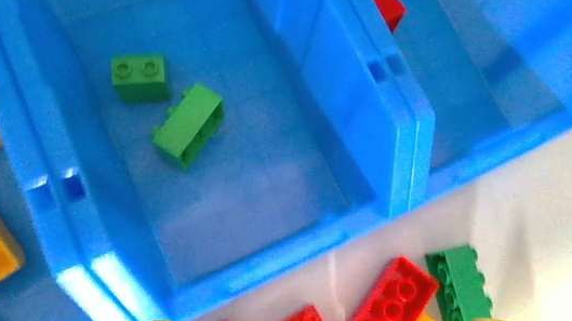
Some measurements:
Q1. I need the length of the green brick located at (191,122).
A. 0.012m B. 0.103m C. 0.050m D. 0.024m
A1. C

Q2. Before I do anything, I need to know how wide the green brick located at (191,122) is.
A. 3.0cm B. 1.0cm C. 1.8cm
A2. A

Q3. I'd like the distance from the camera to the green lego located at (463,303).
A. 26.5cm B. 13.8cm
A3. A

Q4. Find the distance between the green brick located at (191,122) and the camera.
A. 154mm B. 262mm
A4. B

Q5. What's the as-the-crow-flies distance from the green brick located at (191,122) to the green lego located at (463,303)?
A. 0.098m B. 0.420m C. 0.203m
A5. C

